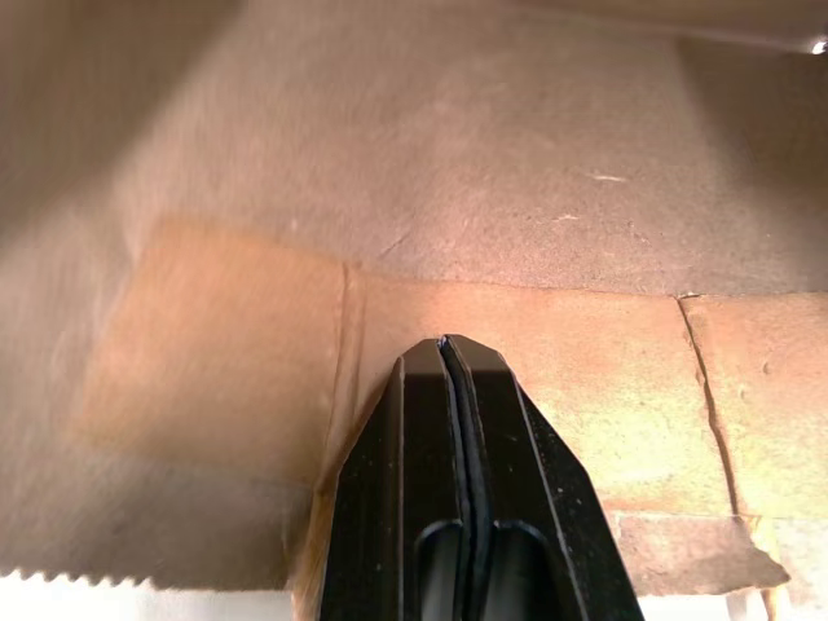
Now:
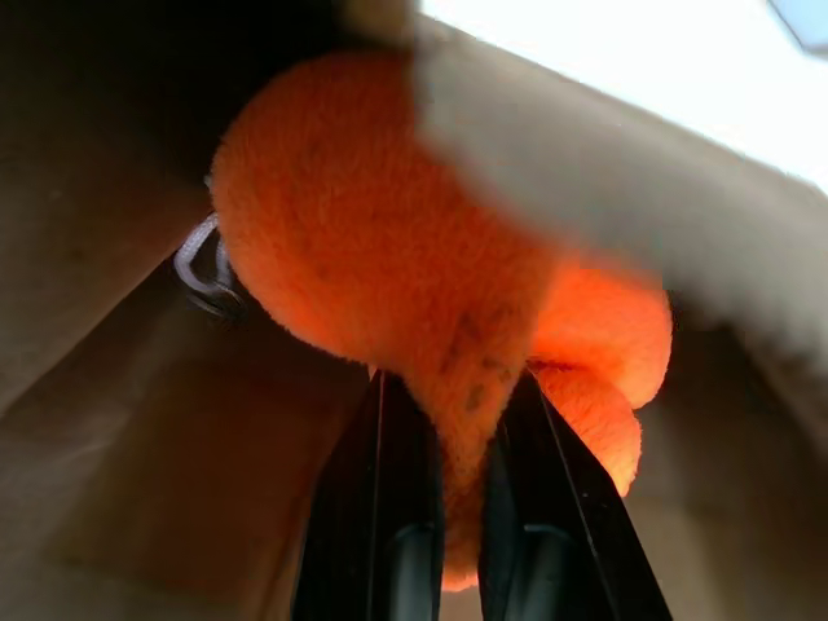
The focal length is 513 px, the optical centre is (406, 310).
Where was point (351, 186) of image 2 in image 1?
out of view
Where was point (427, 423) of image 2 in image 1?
moved
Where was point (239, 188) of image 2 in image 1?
out of view
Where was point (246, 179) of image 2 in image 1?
out of view
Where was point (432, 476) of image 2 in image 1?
on the gripper
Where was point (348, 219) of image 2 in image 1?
out of view
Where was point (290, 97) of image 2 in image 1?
out of view
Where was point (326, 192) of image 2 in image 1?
out of view
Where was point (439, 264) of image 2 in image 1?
out of view
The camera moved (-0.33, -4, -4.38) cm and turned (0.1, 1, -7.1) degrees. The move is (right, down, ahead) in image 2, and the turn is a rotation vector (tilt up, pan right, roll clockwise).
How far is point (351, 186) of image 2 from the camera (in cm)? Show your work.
Match in image 1: out of view, so can't triangulate
Depth ≈ 7.3 cm
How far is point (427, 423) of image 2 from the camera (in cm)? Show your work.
Match in image 1: it moved, so can't triangulate
Depth ≈ 6.7 cm
